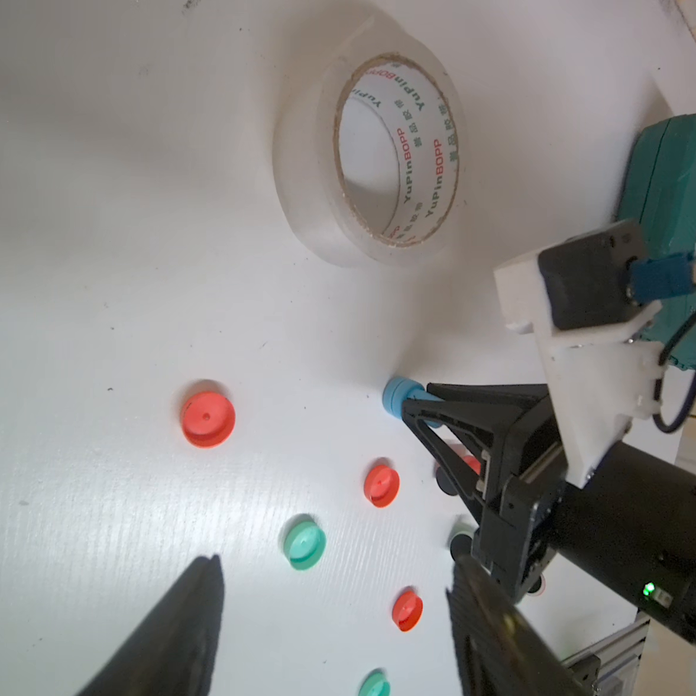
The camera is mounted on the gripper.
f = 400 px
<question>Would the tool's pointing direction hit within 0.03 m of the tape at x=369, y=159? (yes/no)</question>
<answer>no</answer>
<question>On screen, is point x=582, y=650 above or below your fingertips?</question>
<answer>below</answer>
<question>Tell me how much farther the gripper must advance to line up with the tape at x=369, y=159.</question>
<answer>19.5 cm</answer>
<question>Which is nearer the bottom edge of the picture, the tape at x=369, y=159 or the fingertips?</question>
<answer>the fingertips</answer>
